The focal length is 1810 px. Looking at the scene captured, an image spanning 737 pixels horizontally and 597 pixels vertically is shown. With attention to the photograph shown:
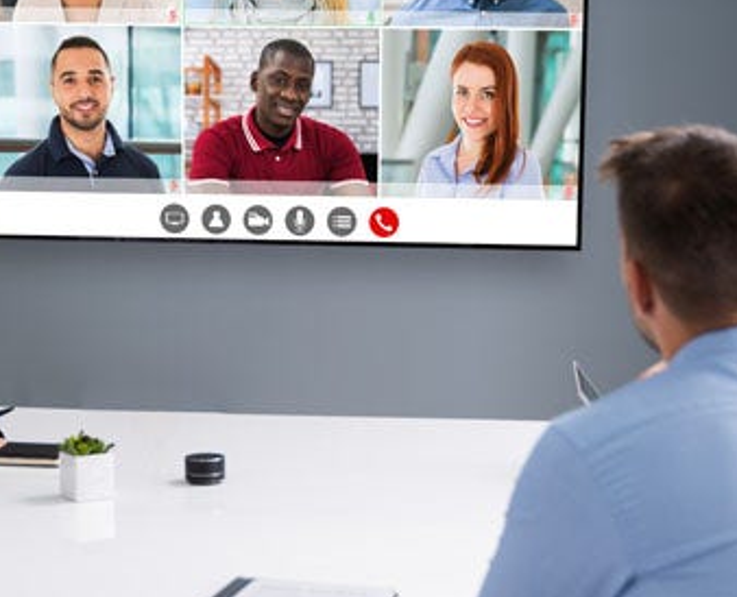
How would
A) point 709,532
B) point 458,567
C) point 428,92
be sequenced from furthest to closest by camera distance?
point 428,92 > point 458,567 > point 709,532

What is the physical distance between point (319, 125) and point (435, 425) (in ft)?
6.79

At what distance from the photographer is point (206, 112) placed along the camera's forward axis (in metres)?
5.79

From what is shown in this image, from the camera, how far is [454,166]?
574 centimetres

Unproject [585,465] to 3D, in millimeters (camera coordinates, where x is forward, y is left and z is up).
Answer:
(1892, -225, -174)

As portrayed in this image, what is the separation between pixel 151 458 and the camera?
3.52m

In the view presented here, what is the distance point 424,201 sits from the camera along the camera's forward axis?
5767mm

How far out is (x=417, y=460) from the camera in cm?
355

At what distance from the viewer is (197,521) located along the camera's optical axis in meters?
3.02

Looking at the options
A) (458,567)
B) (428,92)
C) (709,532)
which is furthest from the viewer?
(428,92)

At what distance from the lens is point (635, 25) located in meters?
5.75

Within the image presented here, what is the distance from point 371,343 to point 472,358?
0.33 metres

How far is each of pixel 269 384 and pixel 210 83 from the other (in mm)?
1022

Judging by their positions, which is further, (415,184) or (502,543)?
(415,184)

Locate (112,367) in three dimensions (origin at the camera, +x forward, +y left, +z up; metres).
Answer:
(6.08, 0.87, -0.23)

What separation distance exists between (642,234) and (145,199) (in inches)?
158

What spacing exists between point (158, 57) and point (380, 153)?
780mm

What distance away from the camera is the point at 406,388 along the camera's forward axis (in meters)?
5.97

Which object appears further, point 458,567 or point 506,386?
point 506,386

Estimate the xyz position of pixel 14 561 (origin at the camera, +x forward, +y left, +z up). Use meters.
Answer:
(2.76, 0.55, -0.40)

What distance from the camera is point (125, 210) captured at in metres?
5.89

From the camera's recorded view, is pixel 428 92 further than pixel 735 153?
Yes

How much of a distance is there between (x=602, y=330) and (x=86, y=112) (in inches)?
71.4
